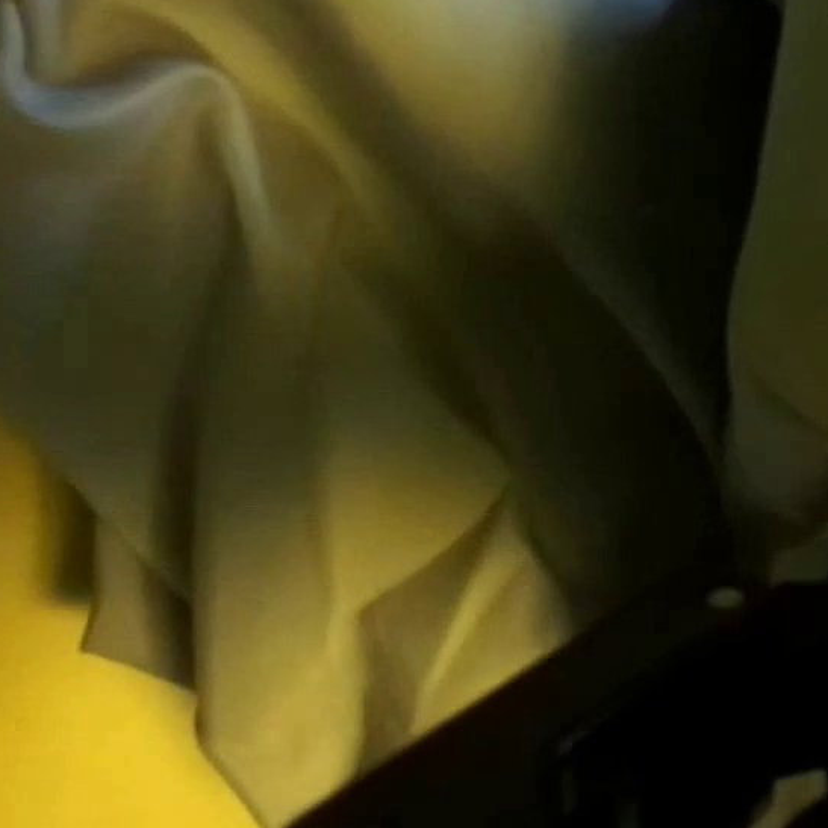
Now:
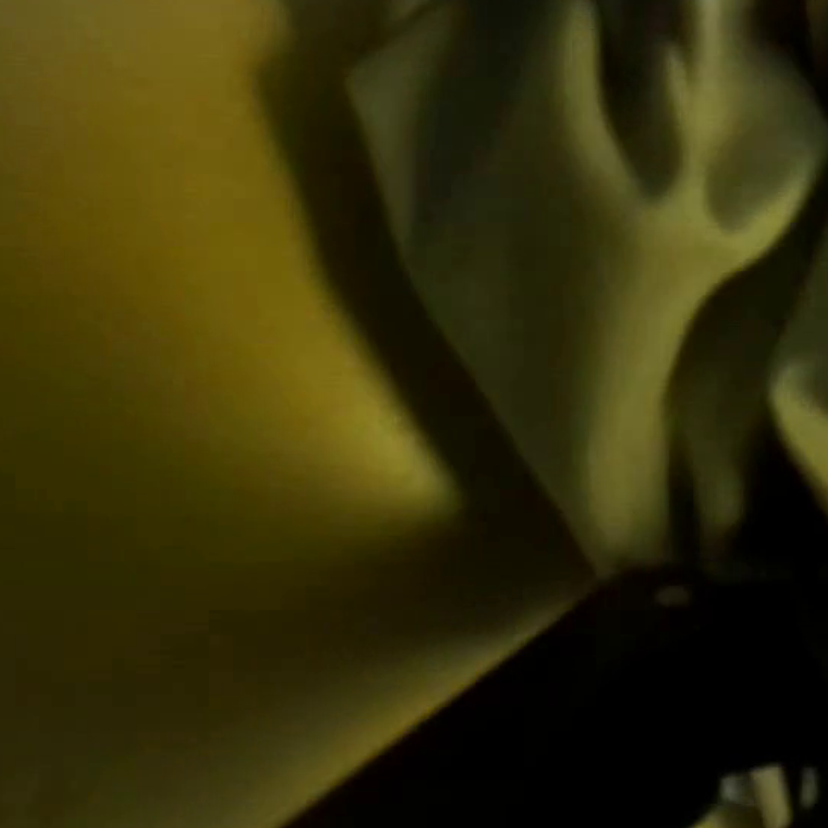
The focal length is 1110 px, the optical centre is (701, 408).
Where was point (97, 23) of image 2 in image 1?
out of view
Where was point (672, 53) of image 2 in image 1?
out of view
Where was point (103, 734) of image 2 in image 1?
out of view
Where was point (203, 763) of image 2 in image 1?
out of view
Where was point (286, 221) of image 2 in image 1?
out of view
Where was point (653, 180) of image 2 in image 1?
out of view
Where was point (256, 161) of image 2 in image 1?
out of view
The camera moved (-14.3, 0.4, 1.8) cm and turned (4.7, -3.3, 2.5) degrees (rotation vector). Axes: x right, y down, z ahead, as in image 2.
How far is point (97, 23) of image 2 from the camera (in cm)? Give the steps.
Same point in image 1: out of view, so can't triangulate
Depth by eye ~ 12.7 cm
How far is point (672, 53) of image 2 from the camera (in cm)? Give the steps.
Same point in image 1: out of view, so can't triangulate
Depth by eye ~ 12.1 cm
